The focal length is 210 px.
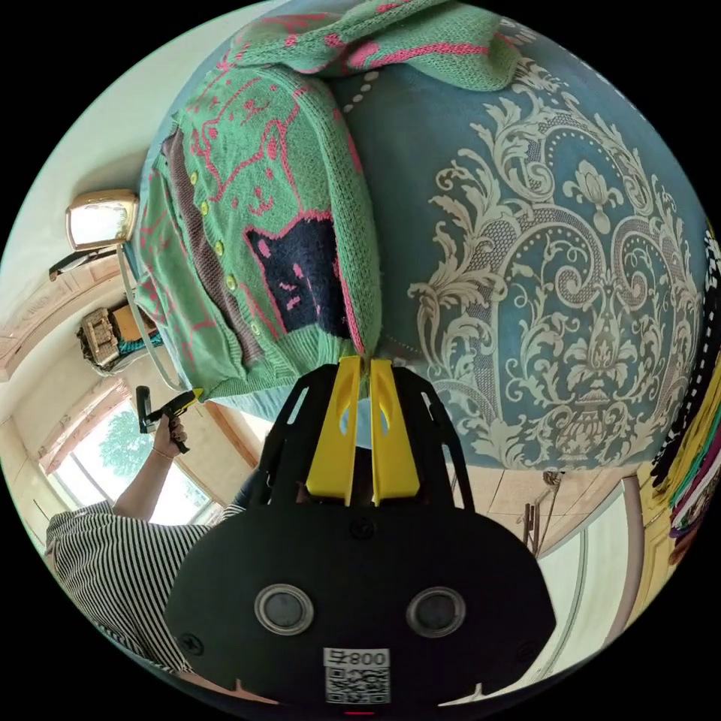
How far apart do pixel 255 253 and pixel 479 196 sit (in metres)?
0.24

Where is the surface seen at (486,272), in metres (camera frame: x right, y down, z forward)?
(0.103, -0.079, 0.150)

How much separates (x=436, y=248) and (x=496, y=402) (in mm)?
169

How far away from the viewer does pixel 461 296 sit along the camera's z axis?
0.17m

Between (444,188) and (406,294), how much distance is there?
0.10 meters

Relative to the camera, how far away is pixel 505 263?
13.9cm

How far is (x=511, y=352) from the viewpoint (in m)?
0.17

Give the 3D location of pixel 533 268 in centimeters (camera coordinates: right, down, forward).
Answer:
(13.8, -7.9, 12.8)

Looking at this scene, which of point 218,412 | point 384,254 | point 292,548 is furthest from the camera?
point 218,412

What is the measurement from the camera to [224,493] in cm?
303.3

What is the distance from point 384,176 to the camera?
143mm

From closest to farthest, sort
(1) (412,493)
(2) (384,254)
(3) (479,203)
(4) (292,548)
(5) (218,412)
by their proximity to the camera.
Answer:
(4) (292,548) < (1) (412,493) < (3) (479,203) < (2) (384,254) < (5) (218,412)

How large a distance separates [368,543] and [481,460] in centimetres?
27.6

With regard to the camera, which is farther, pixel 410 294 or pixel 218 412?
pixel 218 412

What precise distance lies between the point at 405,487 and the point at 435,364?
0.18 m

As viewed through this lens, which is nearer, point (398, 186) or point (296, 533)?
point (296, 533)

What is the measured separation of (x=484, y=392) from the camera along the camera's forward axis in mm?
205

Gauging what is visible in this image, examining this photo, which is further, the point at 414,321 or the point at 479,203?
the point at 414,321

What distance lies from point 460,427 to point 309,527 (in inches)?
9.55

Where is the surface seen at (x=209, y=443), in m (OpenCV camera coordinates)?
(-2.667, 1.339, 2.942)

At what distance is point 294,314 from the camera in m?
0.24

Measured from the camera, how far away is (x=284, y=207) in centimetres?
17.1

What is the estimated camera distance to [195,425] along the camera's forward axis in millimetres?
2760
